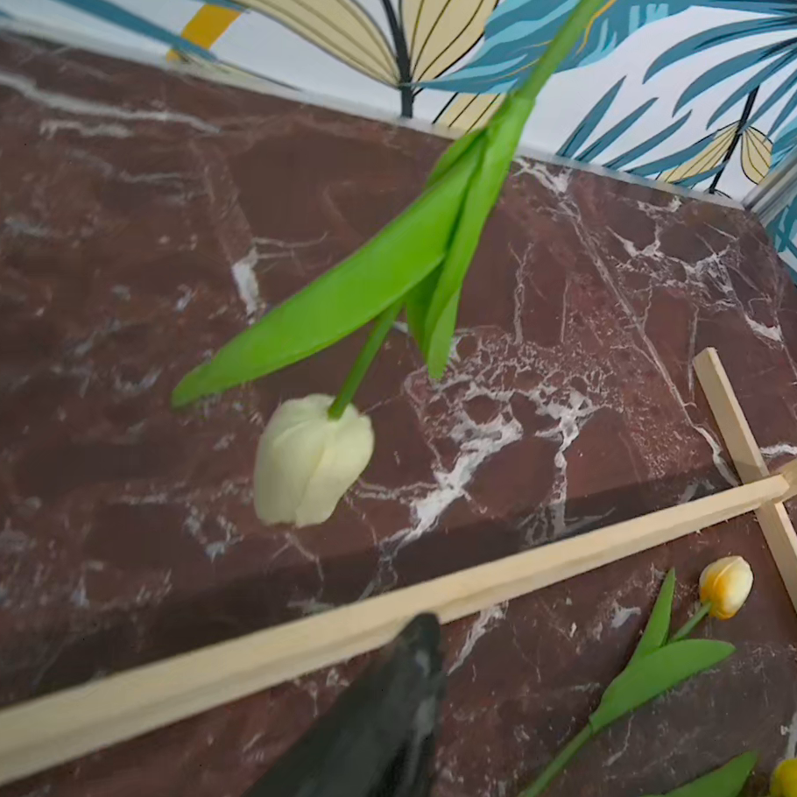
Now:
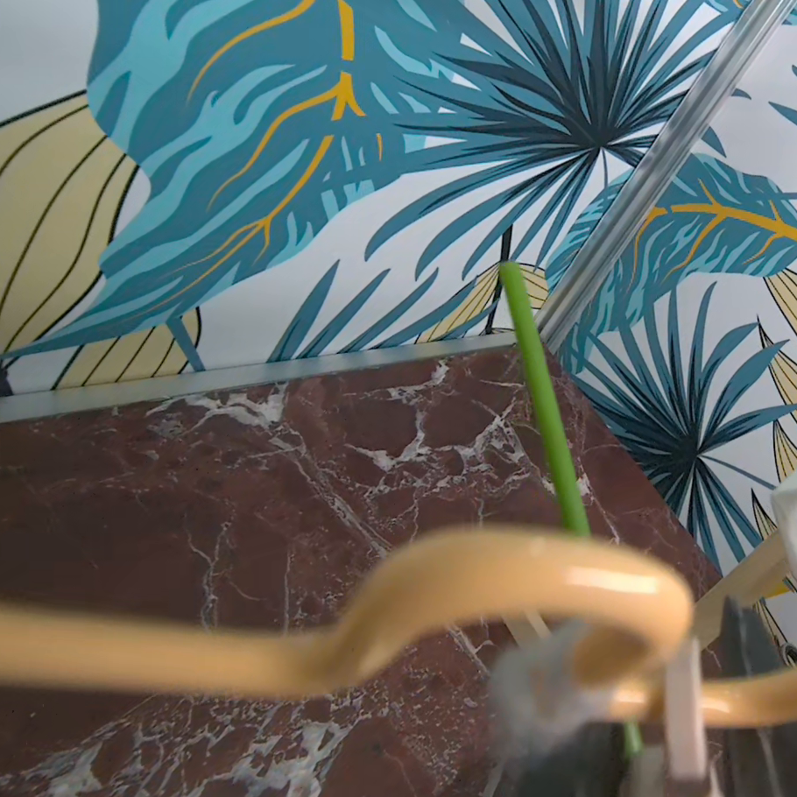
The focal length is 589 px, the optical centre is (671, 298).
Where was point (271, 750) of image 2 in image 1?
[550, 393]
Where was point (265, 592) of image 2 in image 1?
[552, 298]
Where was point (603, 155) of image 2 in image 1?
out of view
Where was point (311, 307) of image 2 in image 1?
[596, 115]
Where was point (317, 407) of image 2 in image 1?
[589, 193]
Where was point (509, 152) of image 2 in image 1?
[777, 7]
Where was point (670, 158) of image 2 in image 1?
out of view
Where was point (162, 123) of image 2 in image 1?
out of view
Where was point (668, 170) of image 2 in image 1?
out of view
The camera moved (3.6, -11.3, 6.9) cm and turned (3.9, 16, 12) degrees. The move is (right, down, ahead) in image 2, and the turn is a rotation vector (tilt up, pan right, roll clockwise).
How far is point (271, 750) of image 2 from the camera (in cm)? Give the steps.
In image 1: (550, 393)
Lens distortion: small, but non-square pixels can throw off triangulation
Estimated depth ≈ 33.4 cm
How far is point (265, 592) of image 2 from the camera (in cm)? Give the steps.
In image 1: (552, 298)
Lens distortion: small, but non-square pixels can throw off triangulation
Estimated depth ≈ 38.9 cm
